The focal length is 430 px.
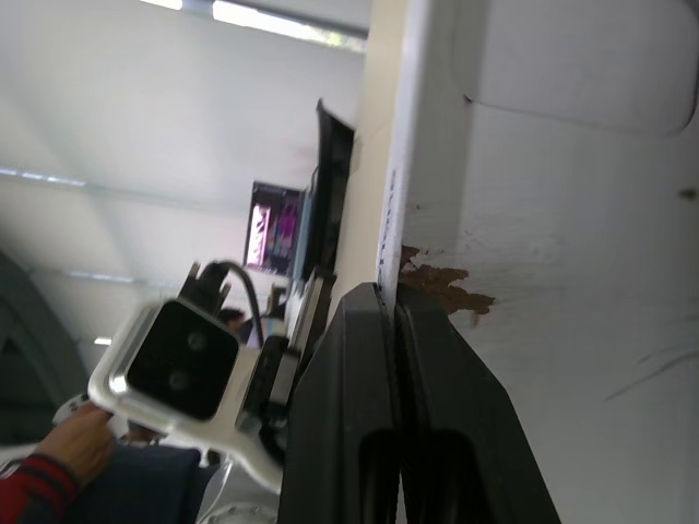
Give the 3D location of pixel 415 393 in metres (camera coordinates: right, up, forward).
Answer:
(0.010, -0.019, 0.063)

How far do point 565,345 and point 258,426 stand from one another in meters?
0.124

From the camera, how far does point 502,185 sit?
4.41 inches

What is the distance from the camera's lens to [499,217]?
112 mm

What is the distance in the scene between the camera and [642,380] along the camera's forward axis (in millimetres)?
119

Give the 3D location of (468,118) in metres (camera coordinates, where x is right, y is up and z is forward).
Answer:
(0.032, 0.037, 0.110)

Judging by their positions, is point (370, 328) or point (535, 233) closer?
point (370, 328)

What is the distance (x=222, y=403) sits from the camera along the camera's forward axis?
171mm

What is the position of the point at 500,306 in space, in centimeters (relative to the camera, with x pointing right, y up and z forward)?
(4.2, -1.2, 11.5)

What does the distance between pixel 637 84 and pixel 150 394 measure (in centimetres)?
18.4

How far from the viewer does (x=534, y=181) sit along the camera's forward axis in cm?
11.4

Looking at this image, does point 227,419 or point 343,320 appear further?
point 227,419

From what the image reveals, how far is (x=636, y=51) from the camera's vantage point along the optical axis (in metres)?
0.121

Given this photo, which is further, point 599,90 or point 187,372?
point 187,372

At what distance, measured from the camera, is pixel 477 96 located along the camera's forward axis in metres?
0.111

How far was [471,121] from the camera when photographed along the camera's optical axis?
11.0cm

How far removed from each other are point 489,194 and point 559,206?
0.020 metres

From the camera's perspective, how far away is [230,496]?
24.2 cm

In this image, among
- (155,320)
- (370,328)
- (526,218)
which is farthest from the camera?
(155,320)

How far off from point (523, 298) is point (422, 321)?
0.175ft

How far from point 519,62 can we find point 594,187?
39 millimetres

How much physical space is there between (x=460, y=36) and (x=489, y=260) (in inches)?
2.34

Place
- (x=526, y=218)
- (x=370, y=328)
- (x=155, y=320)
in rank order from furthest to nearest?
1. (x=155, y=320)
2. (x=526, y=218)
3. (x=370, y=328)
